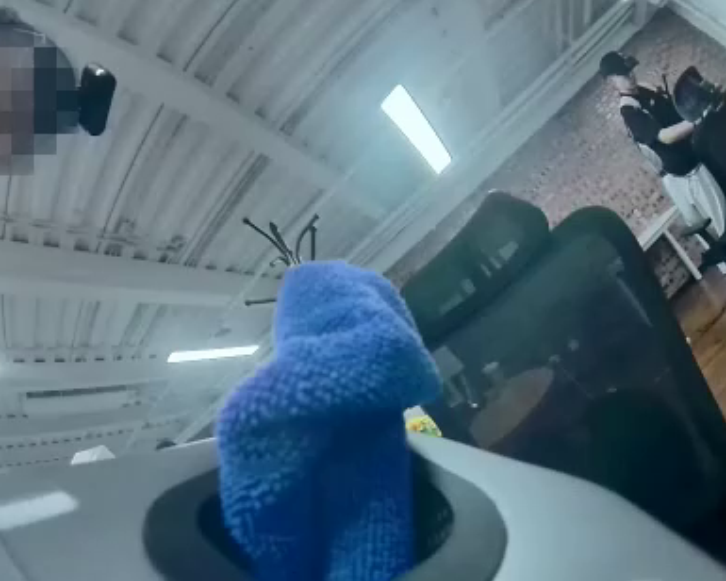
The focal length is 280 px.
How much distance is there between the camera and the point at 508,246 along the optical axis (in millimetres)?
483

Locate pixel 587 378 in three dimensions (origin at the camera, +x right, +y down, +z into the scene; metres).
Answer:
(0.354, 0.138, 0.385)

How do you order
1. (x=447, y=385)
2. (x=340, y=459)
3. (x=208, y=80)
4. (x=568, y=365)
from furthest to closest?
(x=208, y=80)
(x=447, y=385)
(x=568, y=365)
(x=340, y=459)

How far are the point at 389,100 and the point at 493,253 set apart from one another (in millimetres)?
1391

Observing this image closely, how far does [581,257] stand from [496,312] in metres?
0.176

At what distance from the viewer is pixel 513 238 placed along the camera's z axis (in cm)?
47.2

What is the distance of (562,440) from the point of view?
0.392 metres

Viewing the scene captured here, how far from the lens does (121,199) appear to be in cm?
147.5

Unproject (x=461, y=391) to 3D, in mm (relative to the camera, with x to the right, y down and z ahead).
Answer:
(195, 198, 539)

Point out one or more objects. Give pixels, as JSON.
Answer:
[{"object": "cloth", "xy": [321, 453]}]

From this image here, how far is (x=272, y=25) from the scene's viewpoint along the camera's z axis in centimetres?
118.8

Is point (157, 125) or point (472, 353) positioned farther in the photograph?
point (157, 125)

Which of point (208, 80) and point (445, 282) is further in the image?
point (208, 80)

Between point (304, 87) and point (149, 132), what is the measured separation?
40.67 inches

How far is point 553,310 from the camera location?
0.439 metres

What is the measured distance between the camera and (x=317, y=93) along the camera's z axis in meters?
1.714

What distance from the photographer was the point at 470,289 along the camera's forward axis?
551 millimetres

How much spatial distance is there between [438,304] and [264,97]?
176.5cm
